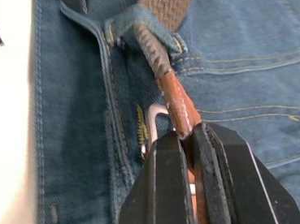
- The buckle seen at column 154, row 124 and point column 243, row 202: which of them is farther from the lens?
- The buckle seen at column 154, row 124.
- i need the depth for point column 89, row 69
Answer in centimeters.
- Approx. 19.2 centimeters.
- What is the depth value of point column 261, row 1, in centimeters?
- Approx. 30.5 centimeters.
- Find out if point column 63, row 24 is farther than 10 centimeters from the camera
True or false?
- True.
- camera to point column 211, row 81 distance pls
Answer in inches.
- Approx. 9.2 inches.
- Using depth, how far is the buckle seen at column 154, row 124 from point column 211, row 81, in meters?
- Approx. 0.081 meters.
